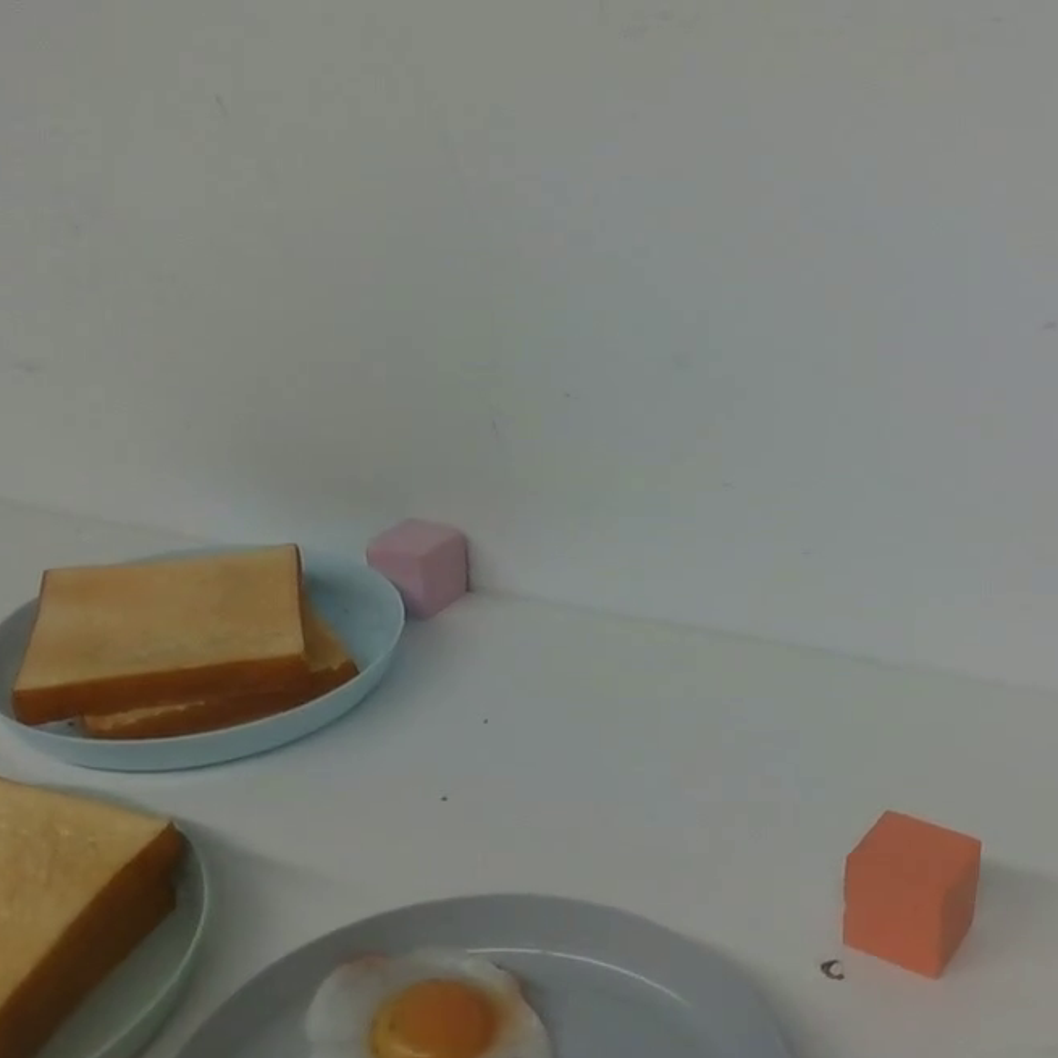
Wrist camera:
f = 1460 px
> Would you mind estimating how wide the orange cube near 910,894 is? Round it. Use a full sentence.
The breadth of the orange cube near 910,894 is about 0.05 m.
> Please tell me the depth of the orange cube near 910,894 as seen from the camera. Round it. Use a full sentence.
From the viewpoint of this photo, the orange cube near 910,894 is 0.48 m away.
